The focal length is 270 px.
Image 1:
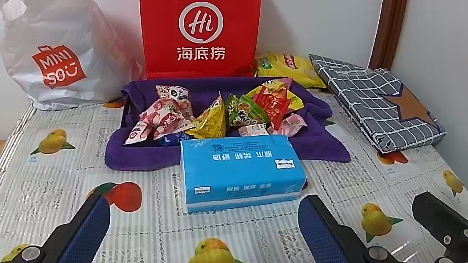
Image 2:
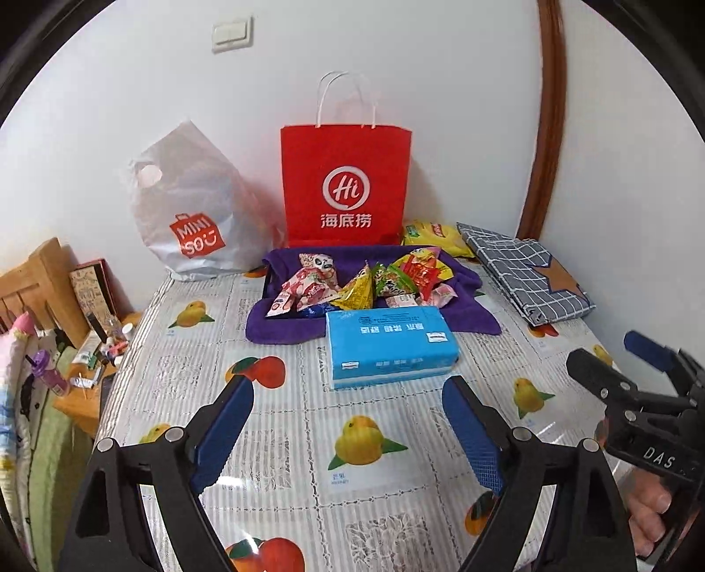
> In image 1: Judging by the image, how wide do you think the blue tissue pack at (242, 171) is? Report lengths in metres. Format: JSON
{"estimate_m": 0.093}
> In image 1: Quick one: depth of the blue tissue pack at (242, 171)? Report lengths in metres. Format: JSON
{"estimate_m": 0.321}
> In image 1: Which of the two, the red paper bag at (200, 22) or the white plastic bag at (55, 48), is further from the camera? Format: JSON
{"estimate": "red paper bag"}
